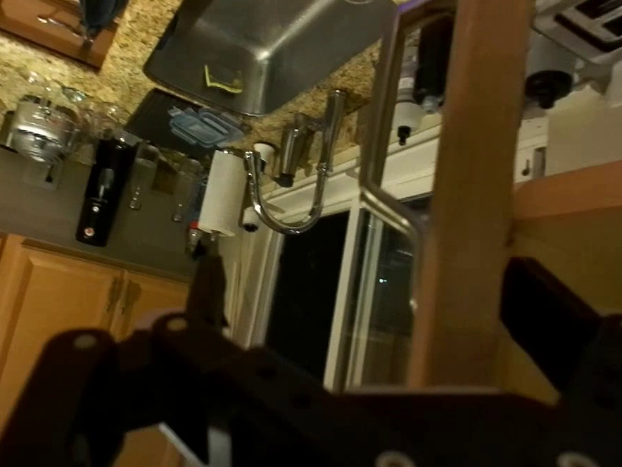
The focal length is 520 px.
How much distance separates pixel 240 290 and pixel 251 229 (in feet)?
0.80

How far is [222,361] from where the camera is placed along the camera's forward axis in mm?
94

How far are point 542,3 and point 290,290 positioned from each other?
4.010 ft

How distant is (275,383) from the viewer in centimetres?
8.9

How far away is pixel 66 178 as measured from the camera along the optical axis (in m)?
2.02

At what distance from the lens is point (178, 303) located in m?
1.91

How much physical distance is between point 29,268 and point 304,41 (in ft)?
3.89

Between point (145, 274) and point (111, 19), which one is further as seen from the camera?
point (145, 274)

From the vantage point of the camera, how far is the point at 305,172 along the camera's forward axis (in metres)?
1.63

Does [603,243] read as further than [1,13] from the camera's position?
No

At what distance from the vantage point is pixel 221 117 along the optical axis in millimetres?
1646

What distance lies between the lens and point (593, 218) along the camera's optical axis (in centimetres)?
47.1

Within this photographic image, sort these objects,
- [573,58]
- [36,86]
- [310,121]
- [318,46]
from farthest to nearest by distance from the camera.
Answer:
[36,86] → [310,121] → [318,46] → [573,58]

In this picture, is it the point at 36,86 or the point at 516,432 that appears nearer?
the point at 516,432

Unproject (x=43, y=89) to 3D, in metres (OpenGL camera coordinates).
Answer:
(-0.932, 0.504, -1.734)

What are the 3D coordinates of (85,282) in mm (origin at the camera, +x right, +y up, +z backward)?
(-801, -173, -1773)

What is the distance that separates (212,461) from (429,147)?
1.12 m

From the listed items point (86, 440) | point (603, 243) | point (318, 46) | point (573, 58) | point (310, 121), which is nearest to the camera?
point (86, 440)

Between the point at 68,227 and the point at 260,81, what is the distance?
3.190 ft

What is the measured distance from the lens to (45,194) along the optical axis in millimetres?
1976

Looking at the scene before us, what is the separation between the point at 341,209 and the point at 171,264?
85.5cm

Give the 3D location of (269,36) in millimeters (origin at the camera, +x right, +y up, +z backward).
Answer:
(-134, 620, -1621)

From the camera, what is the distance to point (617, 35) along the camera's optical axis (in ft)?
2.42
